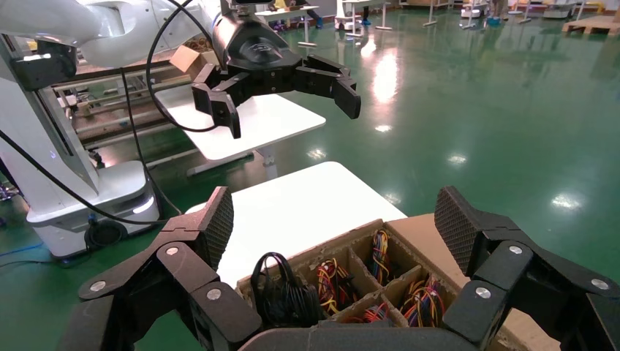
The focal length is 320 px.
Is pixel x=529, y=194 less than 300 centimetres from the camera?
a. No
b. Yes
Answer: b
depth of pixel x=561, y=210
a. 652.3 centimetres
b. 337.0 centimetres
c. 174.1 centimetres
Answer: c
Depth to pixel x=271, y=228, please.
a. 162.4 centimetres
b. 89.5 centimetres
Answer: b
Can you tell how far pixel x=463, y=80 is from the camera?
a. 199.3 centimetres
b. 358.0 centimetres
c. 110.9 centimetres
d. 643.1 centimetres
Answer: b
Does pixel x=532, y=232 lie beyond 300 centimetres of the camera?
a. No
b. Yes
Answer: a
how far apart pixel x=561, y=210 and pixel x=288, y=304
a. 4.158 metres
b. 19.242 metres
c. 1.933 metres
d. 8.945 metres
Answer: c
